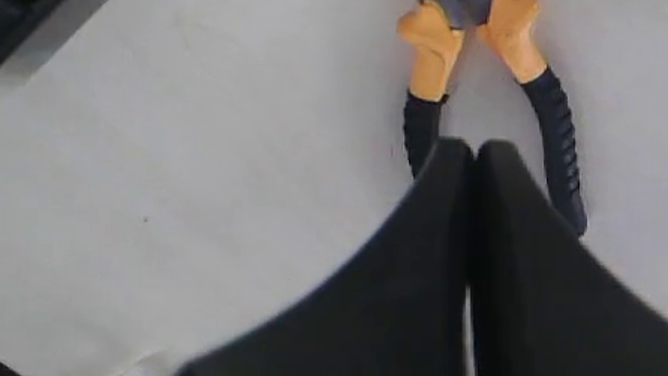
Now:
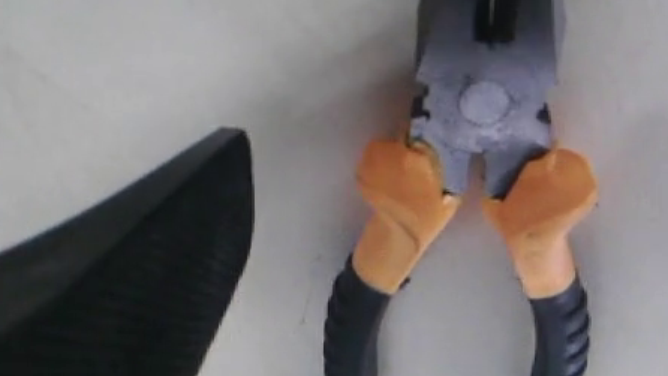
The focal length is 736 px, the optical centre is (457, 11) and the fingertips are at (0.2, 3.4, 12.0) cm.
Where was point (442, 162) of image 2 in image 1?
[444, 8]
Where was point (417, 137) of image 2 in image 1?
out of view
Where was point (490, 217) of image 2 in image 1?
[483, 39]
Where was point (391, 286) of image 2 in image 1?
[437, 95]
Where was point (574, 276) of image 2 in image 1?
[546, 65]
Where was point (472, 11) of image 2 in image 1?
out of view
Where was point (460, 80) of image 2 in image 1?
out of view
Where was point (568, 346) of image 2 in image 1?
[556, 113]
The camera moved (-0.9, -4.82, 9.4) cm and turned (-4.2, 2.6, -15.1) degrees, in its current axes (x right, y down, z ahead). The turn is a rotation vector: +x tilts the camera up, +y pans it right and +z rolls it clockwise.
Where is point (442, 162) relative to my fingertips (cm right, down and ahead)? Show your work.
In image 1: (444, 8)
Lens distortion: small
Without the rotation = (444, 8) rotated by (4.2, -2.6, 15.1) degrees = (419, -53)
Shift in y = -53 − 162 = -215 px
Pixels from centre = -53 − 11 = -64 px
Depth = (focal length × move down − pixels from centre × move ahead) / shift = (736 × (-4.82) − (-64) × 9.4) / (-215) = (-3547.52 − (-601.6)) / (-215) = -2945.92 / (-215) = 13.7 cm
Right of the camera = (x − centre x) × depth / focal length = (442 − 457) × 13.7 / 736 = -0.3 cm
Down from the camera = (y − centre y) × depth / focal length = (162 − 11) × 13.7 / 736 = 2.8 cm
Offset = (right, down, depth) − fingertips = (-0.3, 2.8, 13.7) − (0.2, 3.4, 12.0) = (-0.5, -0.6, 1.7) cm
Between the fingers? no
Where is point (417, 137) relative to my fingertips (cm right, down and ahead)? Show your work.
In image 1: out of view, so can't triangulate
Estimated depth ≈ 13.5 cm
Right of the camera = (x − centre x) × depth / focal length = (417 − 457) × 13.5 / 736 = -0.7 cm
Down from the camera = (y − centre y) × depth / focal length = (137 − 11) × 13.5 / 736 = 2.3 cm
Offset = (right, down, depth) − fingertips = (-0.7, 2.3, 13.5) − (0.2, 3.4, 12.0) = (-0.9, -1.1, 1.5) cm
Between the fingers? no
